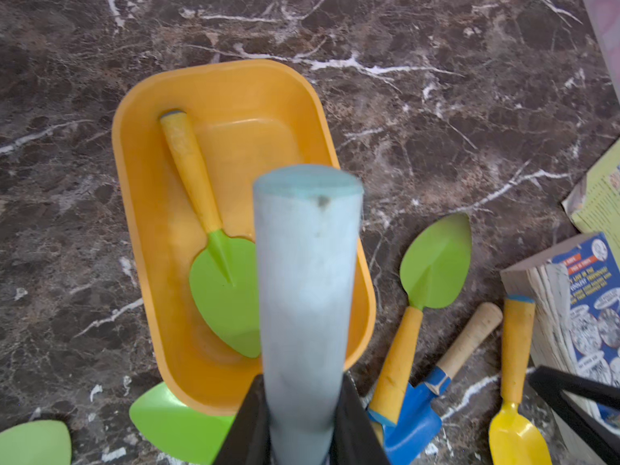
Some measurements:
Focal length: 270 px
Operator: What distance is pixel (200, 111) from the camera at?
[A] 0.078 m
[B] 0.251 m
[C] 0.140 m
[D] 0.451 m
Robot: [B]
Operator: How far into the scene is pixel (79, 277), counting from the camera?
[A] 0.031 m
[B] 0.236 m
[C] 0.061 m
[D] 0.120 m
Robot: [B]
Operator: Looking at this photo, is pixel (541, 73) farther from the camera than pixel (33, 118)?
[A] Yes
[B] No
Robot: [A]
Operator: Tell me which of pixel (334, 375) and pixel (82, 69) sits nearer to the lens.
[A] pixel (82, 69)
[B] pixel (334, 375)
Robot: [B]
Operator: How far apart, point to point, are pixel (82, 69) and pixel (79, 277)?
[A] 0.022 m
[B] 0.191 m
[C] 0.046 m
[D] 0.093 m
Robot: [B]
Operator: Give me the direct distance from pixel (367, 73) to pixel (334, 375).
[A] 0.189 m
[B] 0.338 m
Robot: [B]
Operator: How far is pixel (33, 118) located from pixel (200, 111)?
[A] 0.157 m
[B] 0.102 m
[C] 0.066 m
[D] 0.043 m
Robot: [A]
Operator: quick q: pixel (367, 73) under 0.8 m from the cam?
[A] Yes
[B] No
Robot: [A]
